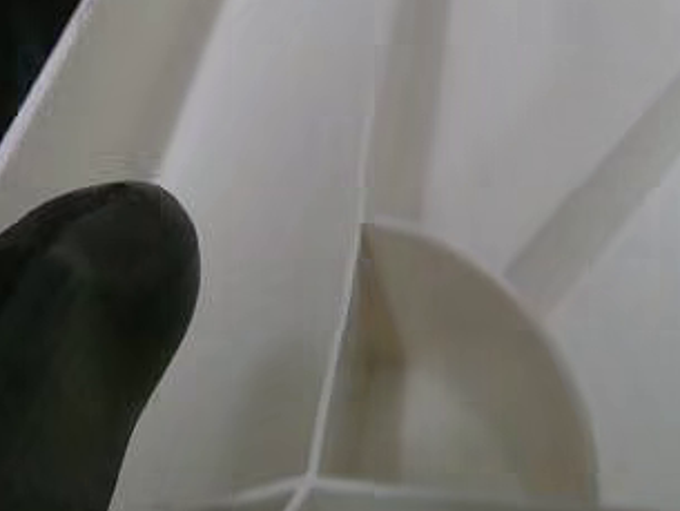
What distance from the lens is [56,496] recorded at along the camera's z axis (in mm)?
73

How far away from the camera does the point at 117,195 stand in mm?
95

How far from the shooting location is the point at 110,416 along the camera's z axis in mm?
84

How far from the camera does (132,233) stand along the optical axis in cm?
9.0

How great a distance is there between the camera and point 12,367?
2.62 inches

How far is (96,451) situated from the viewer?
8.1 cm
